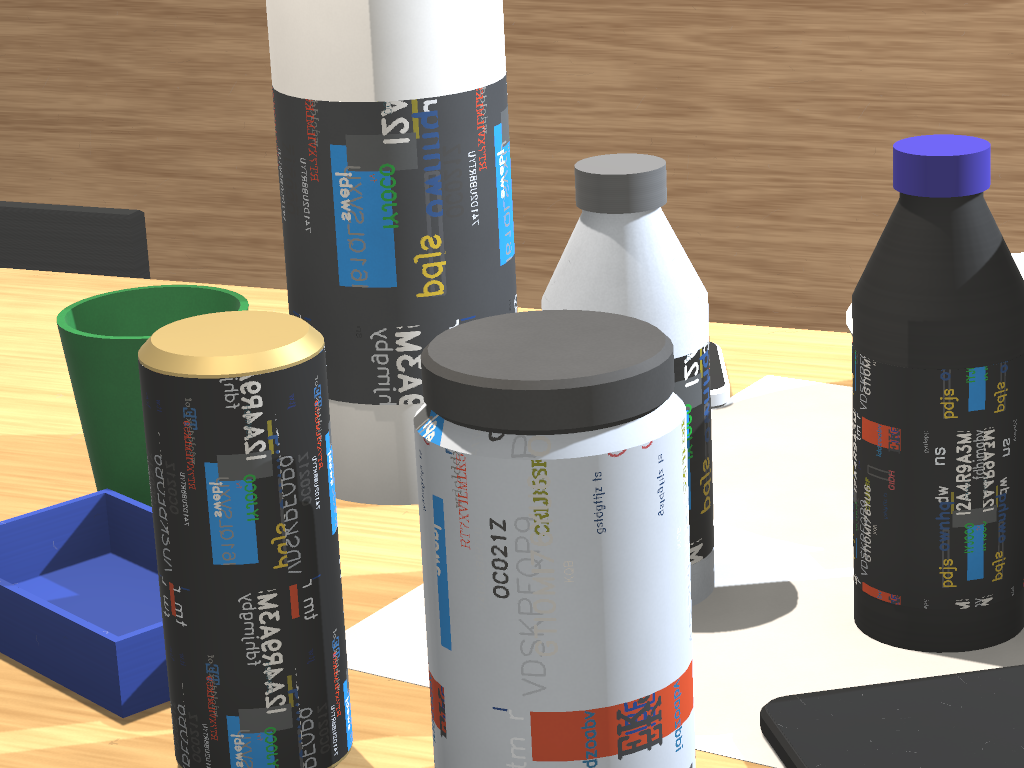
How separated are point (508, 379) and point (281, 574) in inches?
4.19

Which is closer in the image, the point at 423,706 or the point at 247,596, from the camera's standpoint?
the point at 247,596

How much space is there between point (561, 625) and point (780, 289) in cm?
277.3

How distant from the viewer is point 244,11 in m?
3.599

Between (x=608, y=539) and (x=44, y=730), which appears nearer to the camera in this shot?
(x=608, y=539)

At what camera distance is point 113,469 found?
3.106 feet

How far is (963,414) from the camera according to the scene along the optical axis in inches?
31.79

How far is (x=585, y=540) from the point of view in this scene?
68.1cm

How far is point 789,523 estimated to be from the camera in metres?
0.947

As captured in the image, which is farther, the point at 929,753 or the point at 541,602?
the point at 929,753

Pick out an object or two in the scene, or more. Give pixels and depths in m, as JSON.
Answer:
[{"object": "jar", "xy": [556, 544], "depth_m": 0.680}]

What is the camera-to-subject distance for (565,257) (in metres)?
0.856

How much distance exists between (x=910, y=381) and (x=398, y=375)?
23.1 cm

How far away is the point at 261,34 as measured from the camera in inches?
141.75

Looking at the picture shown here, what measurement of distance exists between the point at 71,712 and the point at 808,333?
0.461m

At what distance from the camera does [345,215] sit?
95.3cm

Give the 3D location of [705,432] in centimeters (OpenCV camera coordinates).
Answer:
(6.4, 1.6, 86.8)

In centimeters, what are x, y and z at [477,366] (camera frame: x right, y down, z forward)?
(-0.9, -0.5, 68.5)
